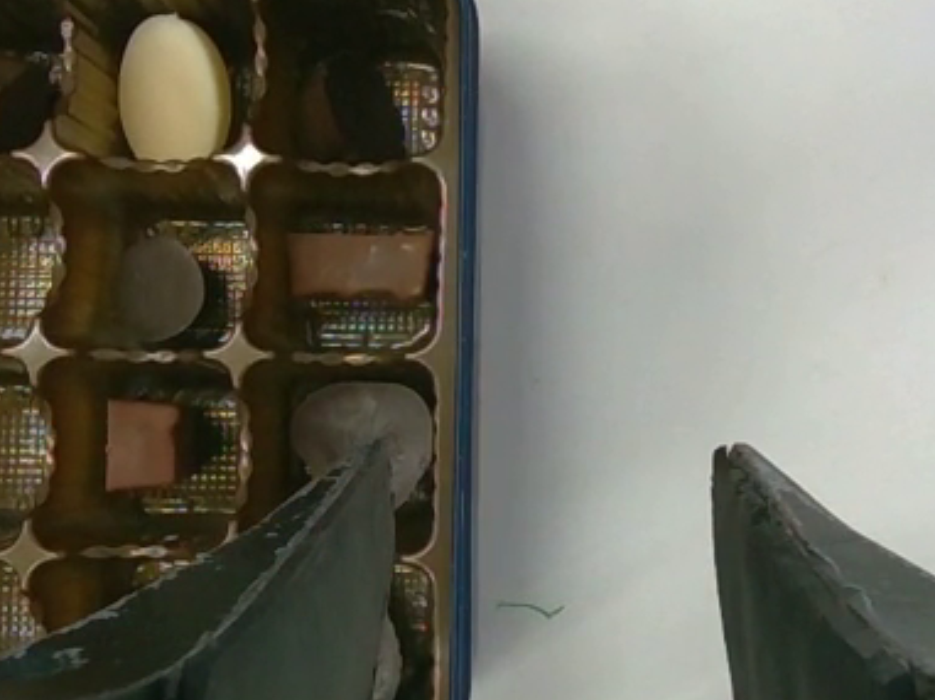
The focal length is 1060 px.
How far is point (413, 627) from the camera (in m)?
0.25
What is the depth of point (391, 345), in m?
0.27
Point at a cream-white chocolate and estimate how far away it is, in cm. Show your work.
Pixel: (173, 94)
Edge pixels: (174, 15), (174, 160)
Apparent size = 160 - 15 = 145 px
True size ≈ 3.4 cm
Depth = focal length · true size / apparent size = 1060 · 3.4 / 145 = 24.9 cm
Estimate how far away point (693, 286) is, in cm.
28.2
